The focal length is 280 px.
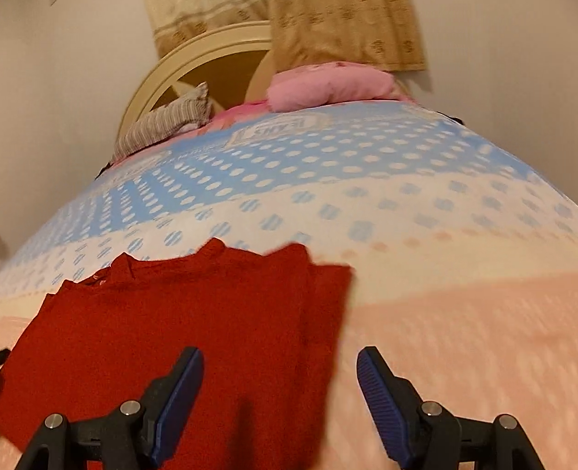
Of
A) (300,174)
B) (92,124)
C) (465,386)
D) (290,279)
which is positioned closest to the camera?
(465,386)

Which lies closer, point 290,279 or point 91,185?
point 290,279

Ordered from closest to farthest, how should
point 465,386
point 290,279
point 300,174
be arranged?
point 465,386, point 290,279, point 300,174

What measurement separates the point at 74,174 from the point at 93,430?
2.511 metres

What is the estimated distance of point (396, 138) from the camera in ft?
1.813

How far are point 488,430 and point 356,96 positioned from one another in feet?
3.821

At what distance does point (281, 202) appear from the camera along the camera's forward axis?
388 millimetres

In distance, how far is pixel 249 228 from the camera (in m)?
0.353

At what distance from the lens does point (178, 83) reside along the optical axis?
146.0 cm

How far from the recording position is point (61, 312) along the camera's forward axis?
0.918 feet

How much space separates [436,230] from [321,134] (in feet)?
1.518

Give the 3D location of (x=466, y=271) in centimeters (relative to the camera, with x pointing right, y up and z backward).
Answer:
(15.9, -2.6, -21.9)

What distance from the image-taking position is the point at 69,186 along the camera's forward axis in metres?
1.758

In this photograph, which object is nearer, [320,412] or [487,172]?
[320,412]

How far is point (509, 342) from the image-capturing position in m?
0.151

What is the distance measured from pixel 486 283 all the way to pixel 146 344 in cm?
30.1

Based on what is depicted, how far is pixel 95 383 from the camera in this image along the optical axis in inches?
6.95

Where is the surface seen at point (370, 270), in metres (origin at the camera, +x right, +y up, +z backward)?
(0.073, -0.031, -0.247)

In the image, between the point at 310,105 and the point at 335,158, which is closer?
the point at 335,158

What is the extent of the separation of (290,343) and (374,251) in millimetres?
129

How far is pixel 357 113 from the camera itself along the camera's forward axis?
0.839 m

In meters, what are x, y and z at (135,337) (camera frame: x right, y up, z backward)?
(-0.143, -0.091, -0.225)

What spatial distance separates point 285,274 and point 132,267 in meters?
0.217
